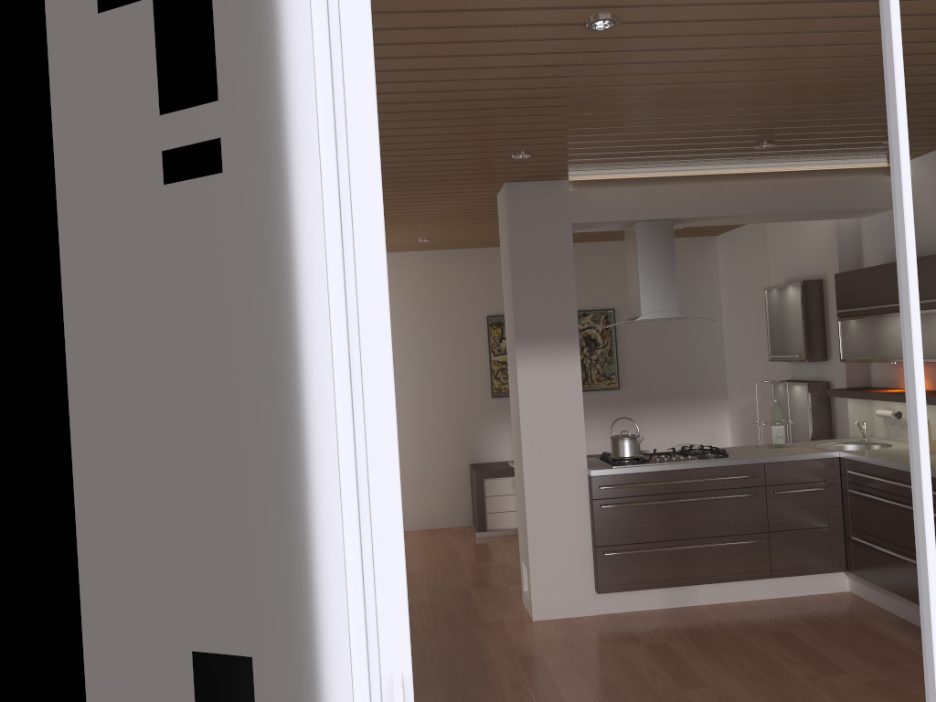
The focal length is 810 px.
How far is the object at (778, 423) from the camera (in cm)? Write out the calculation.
Edge pixels: (776, 399), (778, 446)
True size ≈ 31.4 cm
Size in the image = √((778 − 776)² + (446 − 399)²) = 47 px
Distance from the camera = focal length × true size ÷ size in the image = 810 × 31.4 ÷ 47 = 541.1 cm
